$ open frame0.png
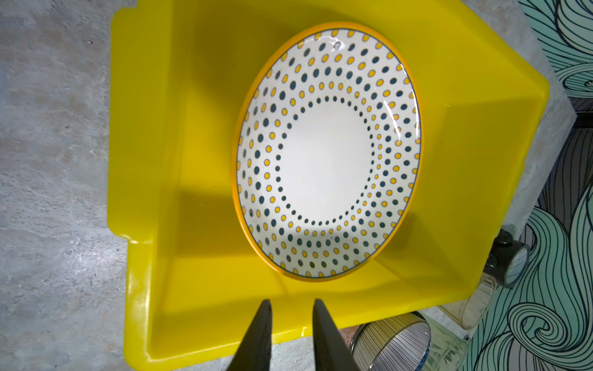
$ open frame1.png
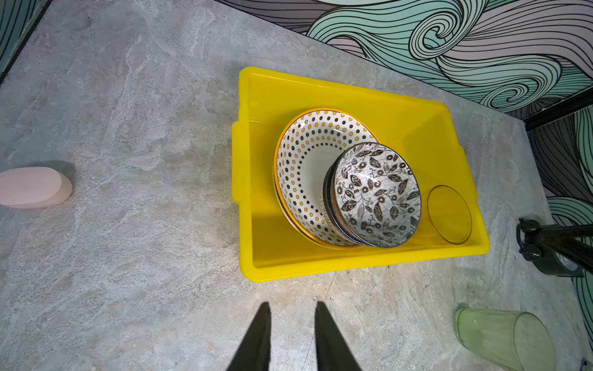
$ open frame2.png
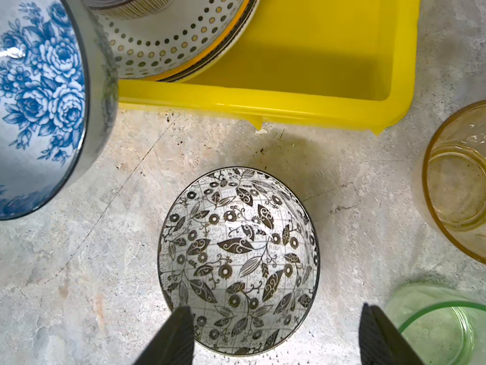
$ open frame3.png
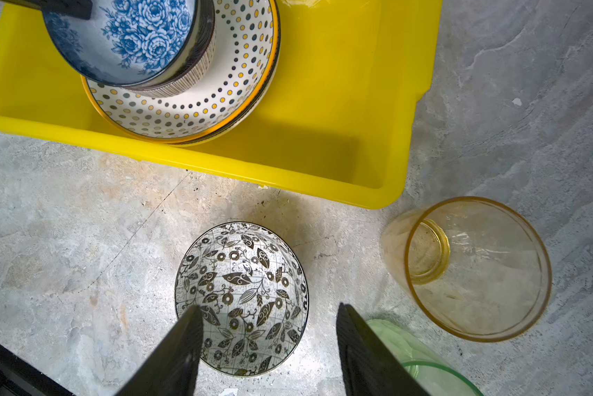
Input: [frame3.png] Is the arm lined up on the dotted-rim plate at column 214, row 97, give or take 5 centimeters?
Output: no
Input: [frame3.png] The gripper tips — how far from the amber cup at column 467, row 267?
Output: 22.9 centimeters
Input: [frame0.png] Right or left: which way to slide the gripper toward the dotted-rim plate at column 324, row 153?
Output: right
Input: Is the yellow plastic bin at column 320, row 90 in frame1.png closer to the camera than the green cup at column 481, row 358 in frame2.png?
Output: no
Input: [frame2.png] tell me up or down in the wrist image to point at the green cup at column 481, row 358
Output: down
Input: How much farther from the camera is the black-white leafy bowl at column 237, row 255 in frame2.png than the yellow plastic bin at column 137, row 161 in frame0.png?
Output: 17.9 centimeters
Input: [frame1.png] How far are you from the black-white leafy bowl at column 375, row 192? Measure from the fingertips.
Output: 23.1 centimeters
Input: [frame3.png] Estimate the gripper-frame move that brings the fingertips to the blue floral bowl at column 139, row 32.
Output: 11.2 centimeters left, 10.6 centimeters up and 18.2 centimeters forward
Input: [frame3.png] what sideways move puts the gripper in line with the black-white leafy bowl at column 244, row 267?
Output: 2.4 centimeters left
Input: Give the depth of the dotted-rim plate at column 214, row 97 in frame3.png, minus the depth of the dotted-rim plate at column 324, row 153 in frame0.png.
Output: 4.2 centimeters
